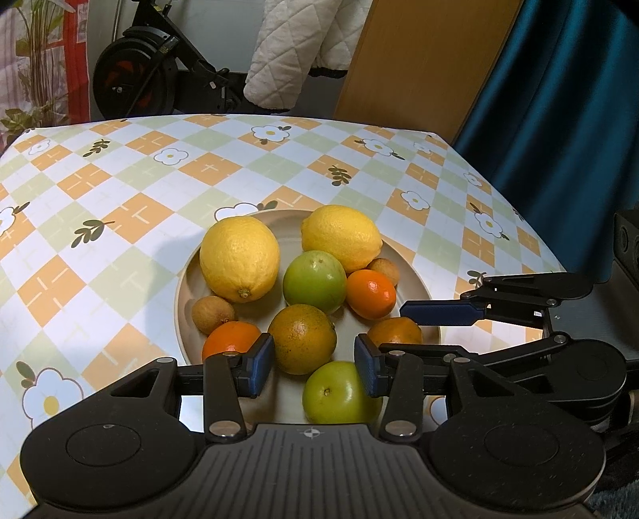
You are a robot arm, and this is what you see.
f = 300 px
Judging by eye, the green apple located at 338,395 is 5.5 inches from the camera.
In this image, the depth of the exercise bike located at 160,80 is roughly 34.2 inches.
Comparing the beige plate located at 415,276 and the green fruit located at 314,282, the more distant object is the beige plate.
The z-distance from the camera to the tablecloth located at 120,208 is 9.8 inches.
The white quilted cloth located at 296,52 is at a depth of 25.2 inches.
The spot at 86,360 is farther from the camera than the spot at 298,431 by 3.8 inches.
